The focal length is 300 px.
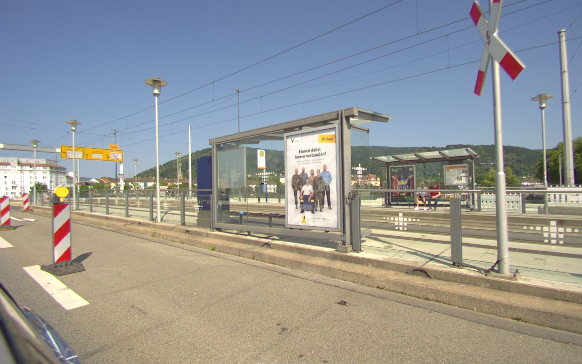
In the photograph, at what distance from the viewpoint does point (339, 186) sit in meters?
5.15

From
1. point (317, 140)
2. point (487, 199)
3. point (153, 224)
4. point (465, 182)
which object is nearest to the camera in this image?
point (317, 140)

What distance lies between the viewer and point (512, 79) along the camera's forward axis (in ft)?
11.5

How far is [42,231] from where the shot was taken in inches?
411

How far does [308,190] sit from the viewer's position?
5657 mm

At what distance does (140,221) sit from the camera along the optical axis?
10297 mm

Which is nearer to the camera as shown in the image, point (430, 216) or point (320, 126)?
point (320, 126)

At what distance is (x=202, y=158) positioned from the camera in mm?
8377

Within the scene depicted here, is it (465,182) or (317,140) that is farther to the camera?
(465,182)

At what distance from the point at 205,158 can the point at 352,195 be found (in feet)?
15.6

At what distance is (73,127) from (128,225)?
28.6 feet

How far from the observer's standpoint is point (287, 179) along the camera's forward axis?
235 inches

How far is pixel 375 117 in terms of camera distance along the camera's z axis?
5.78m

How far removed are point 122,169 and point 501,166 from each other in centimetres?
5969

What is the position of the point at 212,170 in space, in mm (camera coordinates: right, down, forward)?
(-1986, -287, 8108)

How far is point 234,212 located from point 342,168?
3.43 m

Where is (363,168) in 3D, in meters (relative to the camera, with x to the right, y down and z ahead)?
(1.43, -0.22, 5.60)

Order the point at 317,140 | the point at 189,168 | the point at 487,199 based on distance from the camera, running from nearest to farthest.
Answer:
the point at 317,140 → the point at 487,199 → the point at 189,168

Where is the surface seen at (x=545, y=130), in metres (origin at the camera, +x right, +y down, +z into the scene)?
(9.91, -1.87, 11.59)

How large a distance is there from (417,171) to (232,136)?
10.8 m

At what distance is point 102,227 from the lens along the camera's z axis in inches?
445

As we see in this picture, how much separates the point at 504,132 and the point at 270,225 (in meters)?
6.18

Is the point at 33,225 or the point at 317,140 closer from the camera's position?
the point at 317,140
